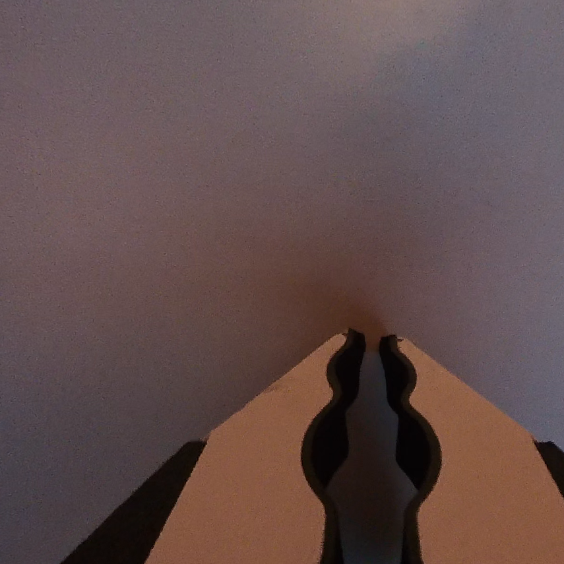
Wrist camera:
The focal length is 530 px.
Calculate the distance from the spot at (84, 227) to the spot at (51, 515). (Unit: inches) 3.1 in
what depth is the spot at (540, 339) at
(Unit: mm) 152 mm
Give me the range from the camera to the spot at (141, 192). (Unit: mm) 173 mm
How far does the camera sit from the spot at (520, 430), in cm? 8.8 cm
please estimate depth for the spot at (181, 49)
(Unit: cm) 19.3 cm
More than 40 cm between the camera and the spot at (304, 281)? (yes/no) no
